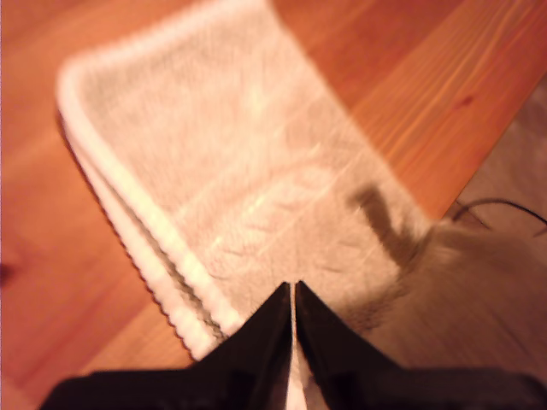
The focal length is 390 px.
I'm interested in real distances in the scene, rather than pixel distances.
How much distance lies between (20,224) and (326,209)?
0.488 feet

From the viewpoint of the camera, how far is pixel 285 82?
0.23m

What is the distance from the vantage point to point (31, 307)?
0.540 ft

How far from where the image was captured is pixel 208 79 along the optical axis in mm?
221

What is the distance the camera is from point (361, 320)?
197 mm

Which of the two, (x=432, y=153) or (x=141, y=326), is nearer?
(x=141, y=326)

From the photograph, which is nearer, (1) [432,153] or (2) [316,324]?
(2) [316,324]

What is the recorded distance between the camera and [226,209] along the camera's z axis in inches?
7.92

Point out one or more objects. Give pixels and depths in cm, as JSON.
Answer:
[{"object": "towel", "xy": [257, 171], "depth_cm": 21.3}]

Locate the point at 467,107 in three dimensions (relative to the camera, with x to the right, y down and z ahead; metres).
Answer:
(0.130, -0.074, 0.273)

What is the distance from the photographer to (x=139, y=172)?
0.19 meters

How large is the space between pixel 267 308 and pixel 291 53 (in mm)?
185

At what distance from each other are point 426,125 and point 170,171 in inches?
6.63

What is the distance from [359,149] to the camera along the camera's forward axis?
23.6cm

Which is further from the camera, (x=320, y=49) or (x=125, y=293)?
(x=320, y=49)

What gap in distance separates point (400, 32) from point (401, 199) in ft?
0.42

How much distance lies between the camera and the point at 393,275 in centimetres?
21.7

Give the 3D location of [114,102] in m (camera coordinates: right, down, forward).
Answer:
(-0.087, -0.057, 0.201)
